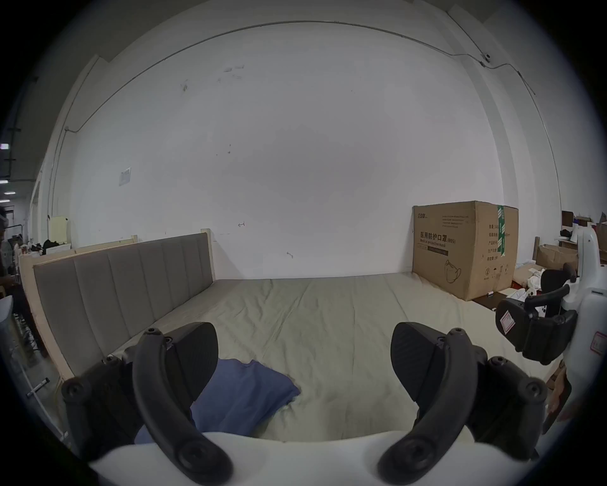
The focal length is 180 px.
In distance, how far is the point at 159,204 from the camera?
1199 millimetres

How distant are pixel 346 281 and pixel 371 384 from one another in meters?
0.79

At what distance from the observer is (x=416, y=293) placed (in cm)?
81.7

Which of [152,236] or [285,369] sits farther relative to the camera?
[152,236]

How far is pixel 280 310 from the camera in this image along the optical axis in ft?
2.51

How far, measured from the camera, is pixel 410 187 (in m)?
1.16

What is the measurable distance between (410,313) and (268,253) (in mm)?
946

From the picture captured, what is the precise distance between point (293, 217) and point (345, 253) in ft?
1.44

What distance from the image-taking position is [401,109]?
1.06 metres

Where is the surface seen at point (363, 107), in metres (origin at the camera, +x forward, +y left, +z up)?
(1.081, -0.464, 1.058)

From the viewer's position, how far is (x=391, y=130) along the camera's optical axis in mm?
1099

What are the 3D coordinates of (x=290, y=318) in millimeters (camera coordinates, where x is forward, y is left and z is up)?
(691, 56, -303)

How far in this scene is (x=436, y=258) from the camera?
3.039 feet

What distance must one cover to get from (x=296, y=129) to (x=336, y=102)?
397mm

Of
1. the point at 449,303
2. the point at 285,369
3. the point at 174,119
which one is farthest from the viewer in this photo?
the point at 174,119

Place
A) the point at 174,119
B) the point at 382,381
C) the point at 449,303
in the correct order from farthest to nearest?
the point at 174,119 > the point at 449,303 > the point at 382,381

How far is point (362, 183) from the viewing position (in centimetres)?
116.8

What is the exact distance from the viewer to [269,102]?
3.585 ft

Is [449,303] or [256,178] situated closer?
[449,303]

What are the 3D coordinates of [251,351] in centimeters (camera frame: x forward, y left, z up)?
(48.2, 16.4, -33.5)

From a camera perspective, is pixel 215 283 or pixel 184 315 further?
pixel 215 283

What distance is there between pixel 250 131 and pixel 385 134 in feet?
3.33

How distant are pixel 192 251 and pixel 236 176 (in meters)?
0.60
